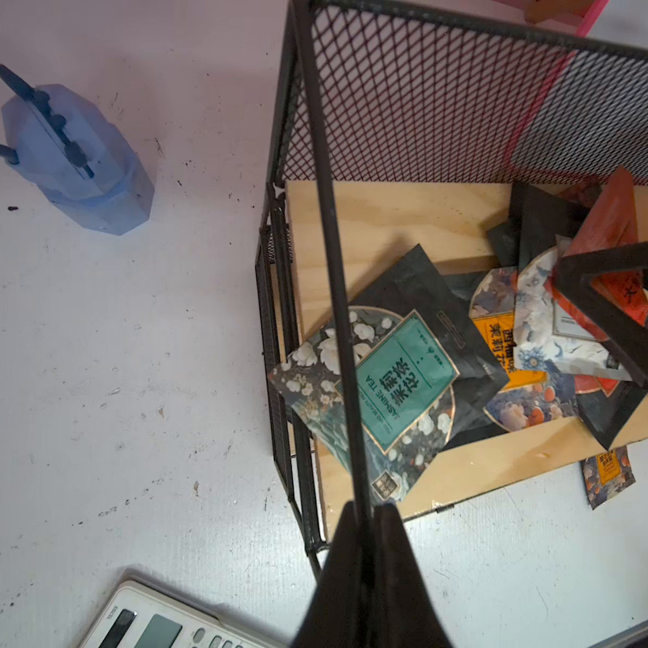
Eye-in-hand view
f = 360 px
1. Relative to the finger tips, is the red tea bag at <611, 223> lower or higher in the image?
higher
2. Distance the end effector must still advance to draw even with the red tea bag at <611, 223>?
roughly 139 mm
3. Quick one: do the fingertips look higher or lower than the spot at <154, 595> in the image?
higher
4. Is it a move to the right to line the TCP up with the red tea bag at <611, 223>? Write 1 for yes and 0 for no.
1
